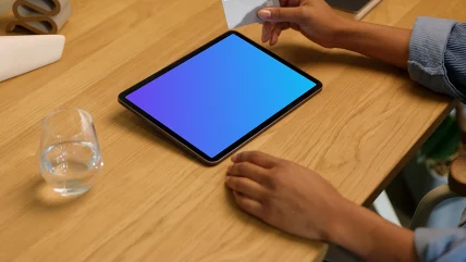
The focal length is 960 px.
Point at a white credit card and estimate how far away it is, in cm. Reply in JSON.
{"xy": [248, 3], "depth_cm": 142.2}
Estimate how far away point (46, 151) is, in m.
1.230
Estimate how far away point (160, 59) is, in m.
1.421
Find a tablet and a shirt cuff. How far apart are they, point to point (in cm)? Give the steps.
Tablet: pixel (219, 95), depth: about 133.4 cm
Shirt cuff: pixel (431, 55), depth: about 136.1 cm
Gap in the image plane: about 30.6 cm
Depth gap = 136.1 - 133.4 = 2.7 cm
Straight-line distance = sqrt(gap in the image plane^2 + depth gap^2) = sqrt(30.6^2 + 2.7^2) = 30.7 cm
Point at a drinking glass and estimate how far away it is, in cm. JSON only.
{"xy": [69, 151], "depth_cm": 123.8}
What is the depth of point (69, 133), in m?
1.244
